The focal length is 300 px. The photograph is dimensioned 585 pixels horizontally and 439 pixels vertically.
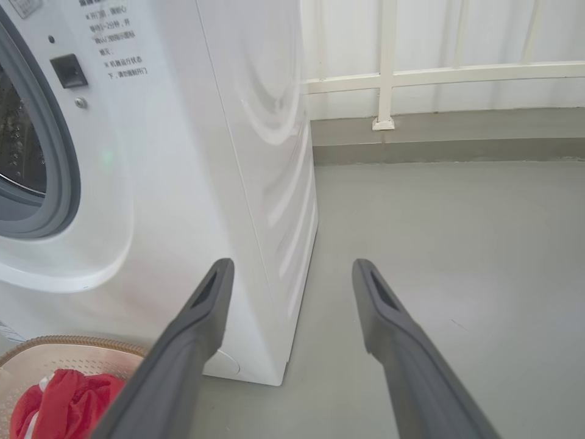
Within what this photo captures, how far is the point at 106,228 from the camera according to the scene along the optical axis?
0.318 meters

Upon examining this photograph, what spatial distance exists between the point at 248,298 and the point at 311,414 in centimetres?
25.2

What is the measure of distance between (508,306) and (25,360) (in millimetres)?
827

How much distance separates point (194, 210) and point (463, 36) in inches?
42.86

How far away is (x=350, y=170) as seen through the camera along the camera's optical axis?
104.6 cm

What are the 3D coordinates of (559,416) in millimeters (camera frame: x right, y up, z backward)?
(373, -274, -391)

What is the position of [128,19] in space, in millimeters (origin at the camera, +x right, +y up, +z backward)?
(-97, 118, -178)

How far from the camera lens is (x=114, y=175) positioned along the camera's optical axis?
0.272 metres

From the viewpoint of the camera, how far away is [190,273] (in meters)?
0.308

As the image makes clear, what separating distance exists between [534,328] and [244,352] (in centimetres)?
49.5

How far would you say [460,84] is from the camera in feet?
3.667

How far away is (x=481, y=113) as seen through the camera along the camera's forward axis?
1116mm

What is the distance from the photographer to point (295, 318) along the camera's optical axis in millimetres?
533

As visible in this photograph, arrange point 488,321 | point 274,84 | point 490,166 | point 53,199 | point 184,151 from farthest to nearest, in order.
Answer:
point 490,166
point 488,321
point 274,84
point 53,199
point 184,151

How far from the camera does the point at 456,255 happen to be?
0.670 metres

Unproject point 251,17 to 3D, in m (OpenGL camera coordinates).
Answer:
(-0.042, 0.202, -0.313)

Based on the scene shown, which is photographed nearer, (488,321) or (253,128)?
(253,128)

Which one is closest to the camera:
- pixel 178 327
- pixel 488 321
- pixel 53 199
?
pixel 178 327

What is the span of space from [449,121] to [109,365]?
120.7cm

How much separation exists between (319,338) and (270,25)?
0.485m

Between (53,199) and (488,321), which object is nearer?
(53,199)

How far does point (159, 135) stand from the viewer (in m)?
0.219
